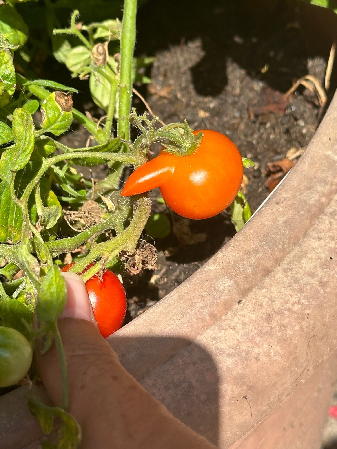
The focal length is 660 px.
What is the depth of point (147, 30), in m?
0.368
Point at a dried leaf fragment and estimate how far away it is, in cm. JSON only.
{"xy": [271, 102], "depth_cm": 34.3}
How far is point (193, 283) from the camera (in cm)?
21.8
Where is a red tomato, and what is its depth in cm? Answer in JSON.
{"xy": [193, 177], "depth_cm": 21.8}
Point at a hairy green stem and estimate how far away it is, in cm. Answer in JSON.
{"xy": [74, 155], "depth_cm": 22.2}
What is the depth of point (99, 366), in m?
0.187
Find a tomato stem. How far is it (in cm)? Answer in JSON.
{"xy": [62, 367], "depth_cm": 18.1}
